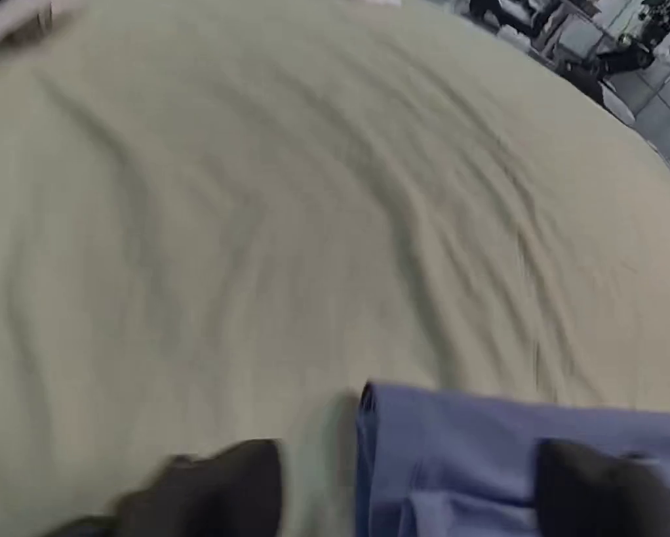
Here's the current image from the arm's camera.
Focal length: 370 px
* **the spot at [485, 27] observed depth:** 301.2cm.
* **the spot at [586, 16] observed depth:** 255.6cm.
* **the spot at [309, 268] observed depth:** 21.7cm.
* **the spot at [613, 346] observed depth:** 25.9cm.
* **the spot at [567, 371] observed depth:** 22.6cm.
